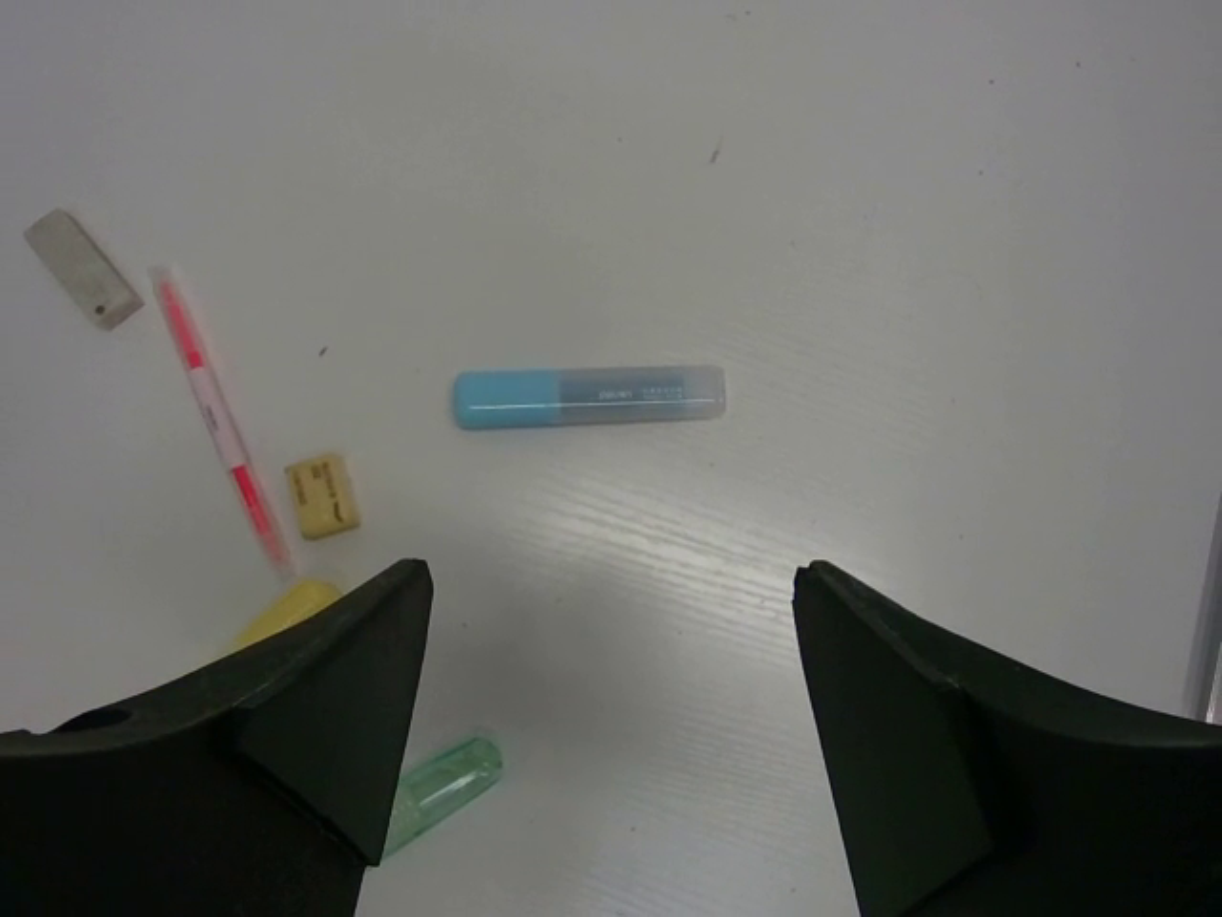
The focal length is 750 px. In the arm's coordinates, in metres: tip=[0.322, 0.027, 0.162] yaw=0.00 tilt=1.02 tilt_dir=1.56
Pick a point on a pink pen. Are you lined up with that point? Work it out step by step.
Pink pen: at (218, 421)
Going straight down, the gripper lands at: (608, 585)
Error right in the image ≈ -0.171 m
Error up in the image ≈ 0.072 m
Image right, in the arm's axes = (cos(yaw), sin(yaw)) = (cos(0.00), sin(0.00)) = (1.000, 0.000)
Image up, in the arm's axes = (-sin(yaw), cos(yaw)) = (0.000, 1.000)
Move = error right * image right + error up * image up = -0.171 * (1.000, 0.000) + 0.072 * (0.000, 1.000) = (-0.171, 0.072) m
Goal = tip + move = (0.322, 0.027) + (-0.171, 0.072) = (0.151, 0.099) m
Length of the move = sqrt((-0.171)^2 + 0.072^2) = 0.186 m
Lined up (within 0.02 m)? 0.186 >= 0.02, so no
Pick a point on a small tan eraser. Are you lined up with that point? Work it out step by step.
Small tan eraser: at (319, 486)
Going straight down, the gripper lands at: (608, 585)
Error right in the image ≈ -0.121 m
Error up in the image ≈ 0.042 m
Image right, in the arm's axes = (cos(yaw), sin(yaw)) = (cos(0.00), sin(0.00)) = (1.000, 0.000)
Image up, in the arm's axes = (-sin(yaw), cos(yaw)) = (0.000, 1.000)
Move = error right * image right + error up * image up = -0.121 * (1.000, 0.000) + 0.042 * (0.000, 1.000) = (-0.121, 0.042) m
Goal = tip + move = (0.322, 0.027) + (-0.121, 0.042) = (0.201, 0.069) m
Length of the move = sqrt((-0.121)^2 + 0.042^2) = 0.128 m
Lined up (within 0.02 m)? 0.128 >= 0.02, so no
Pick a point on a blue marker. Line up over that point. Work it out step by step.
Blue marker: at (493, 400)
Going straight down, the gripper lands at: (608, 585)
Error right in the image ≈ -0.048 m
Error up in the image ≈ 0.077 m
Image right, in the arm's axes = (cos(yaw), sin(yaw)) = (cos(0.00), sin(0.00)) = (1.000, 0.000)
Image up, in the arm's axes = (-sin(yaw), cos(yaw)) = (0.000, 1.000)
Move = error right * image right + error up * image up = -0.048 * (1.000, 0.000) + 0.077 * (0.000, 1.000) = (-0.048, 0.077) m
Goal = tip + move = (0.322, 0.027) + (-0.048, 0.077) = (0.274, 0.104) m
Length of the move = sqrt((-0.048)^2 + 0.077^2) = 0.091 m
Lined up already (within 0.02 m)? 0.091 >= 0.02, so no
